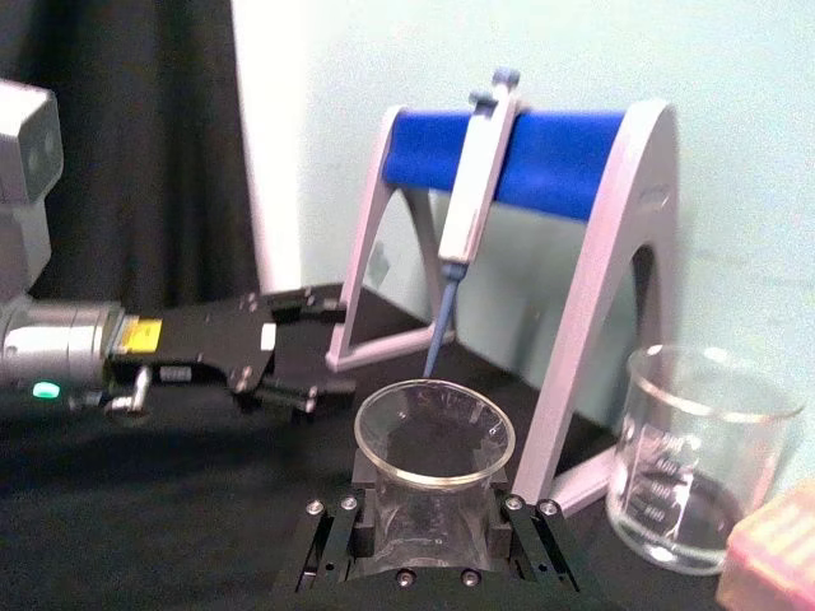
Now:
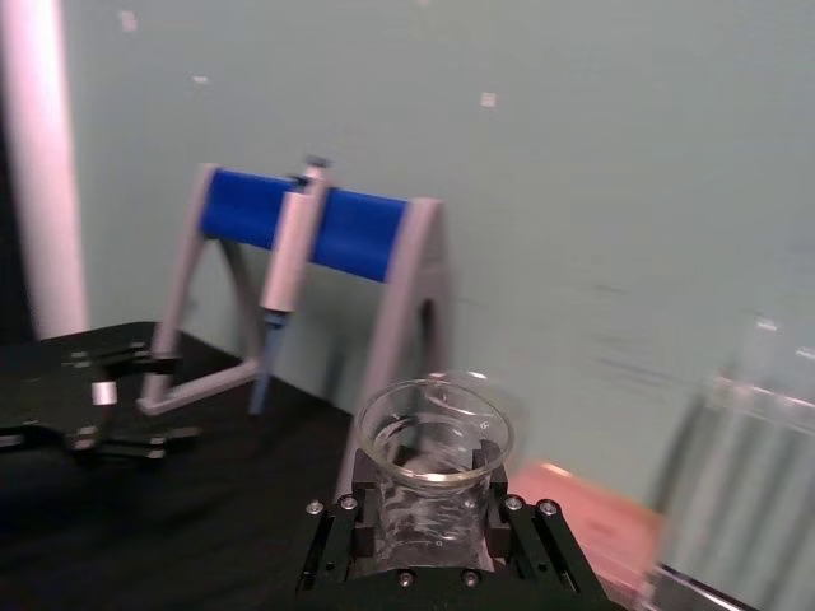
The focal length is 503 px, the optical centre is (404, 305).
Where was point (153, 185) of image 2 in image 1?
[352, 146]
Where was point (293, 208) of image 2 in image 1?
[473, 135]
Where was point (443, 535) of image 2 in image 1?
moved
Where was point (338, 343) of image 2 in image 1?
[529, 307]
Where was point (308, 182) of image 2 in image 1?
[495, 104]
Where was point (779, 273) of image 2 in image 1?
out of view
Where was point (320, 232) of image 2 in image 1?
[507, 165]
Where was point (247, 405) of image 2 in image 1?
[422, 369]
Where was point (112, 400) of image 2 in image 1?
[274, 343]
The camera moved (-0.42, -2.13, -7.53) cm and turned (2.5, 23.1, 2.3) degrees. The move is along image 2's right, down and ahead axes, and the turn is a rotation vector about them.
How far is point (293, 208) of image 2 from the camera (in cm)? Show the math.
Match in image 1: (473, 135)
Lens distortion: small
With the camera's turn undone = (473, 135) rotated by (-2.5, -23.1, -2.3) degrees = (260, 156)
Parallax in y = 156 - 208 = -52 px
Pixels from centre = 156 - 305 = -149 px
Depth = (focal length * move down - pixels from centre * move ahead) / parallax = (503 * (-2.13) - (-149) * (-7.53)) / (-52) = (-1071.39 - 1121.97) / (-52) = -2193.36 / (-52) = 42.2 cm
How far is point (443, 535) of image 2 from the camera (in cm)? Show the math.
Match in image 1: it moved, so can't triangulate
Estimated depth: about 14.1 cm
